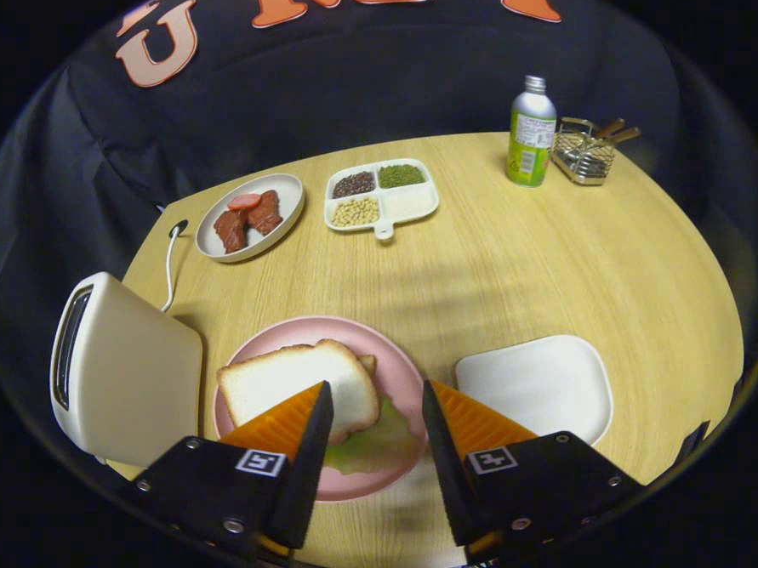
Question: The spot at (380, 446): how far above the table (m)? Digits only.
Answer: 0.030

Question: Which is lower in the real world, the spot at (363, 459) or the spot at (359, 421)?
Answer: spot at (363, 459)

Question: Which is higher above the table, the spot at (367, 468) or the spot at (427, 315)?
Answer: spot at (367, 468)

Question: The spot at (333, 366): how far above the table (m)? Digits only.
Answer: 0.063

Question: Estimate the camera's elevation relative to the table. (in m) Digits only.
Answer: 0.260

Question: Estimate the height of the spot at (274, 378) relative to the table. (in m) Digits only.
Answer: 0.065

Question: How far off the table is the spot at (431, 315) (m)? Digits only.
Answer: 0.000

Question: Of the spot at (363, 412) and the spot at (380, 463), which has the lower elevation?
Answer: spot at (380, 463)

